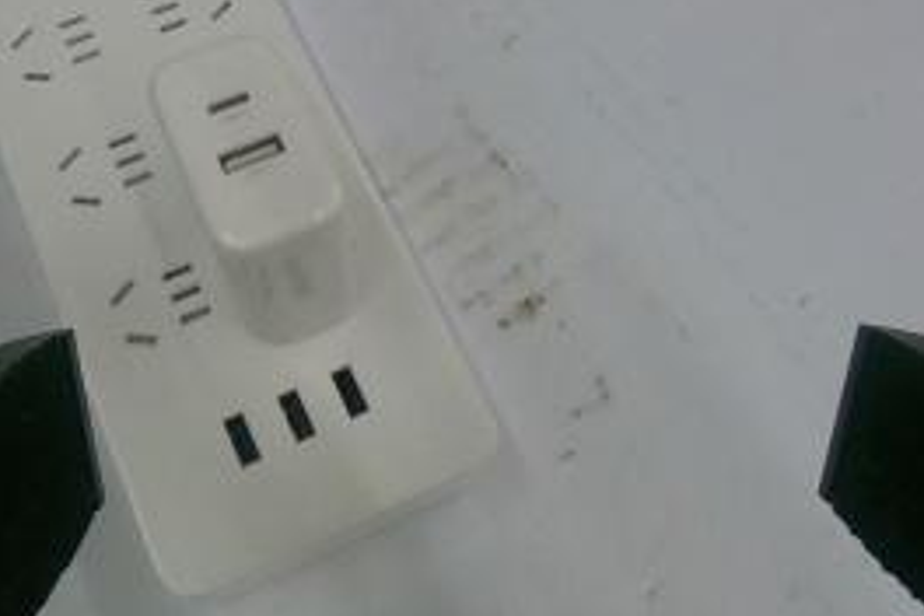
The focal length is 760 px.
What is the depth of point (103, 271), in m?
0.19
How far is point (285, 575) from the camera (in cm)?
20.1
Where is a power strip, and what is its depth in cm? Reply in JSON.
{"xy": [292, 407], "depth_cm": 18.3}
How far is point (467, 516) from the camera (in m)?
0.21
